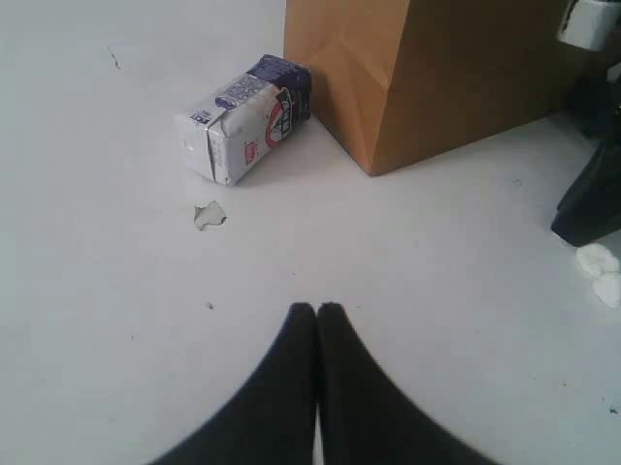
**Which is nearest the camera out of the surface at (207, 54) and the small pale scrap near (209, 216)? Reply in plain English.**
Between the surface at (207, 54) and the small pale scrap near (209, 216), the one more in the foreground is the small pale scrap near (209, 216).

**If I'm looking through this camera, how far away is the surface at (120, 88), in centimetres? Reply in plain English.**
From where the picture was taken, the surface at (120, 88) is about 40.7 centimetres away.

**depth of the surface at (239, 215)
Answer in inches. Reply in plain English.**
From the lens, the surface at (239, 215) is about 12.3 inches away.

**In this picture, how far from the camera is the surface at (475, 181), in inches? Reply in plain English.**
Seen from the camera, the surface at (475, 181) lies at a depth of 13.9 inches.

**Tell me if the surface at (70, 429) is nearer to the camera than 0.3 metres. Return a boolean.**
True

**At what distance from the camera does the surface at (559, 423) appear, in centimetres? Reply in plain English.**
From the viewpoint of this photo, the surface at (559, 423) is 23.0 centimetres away.

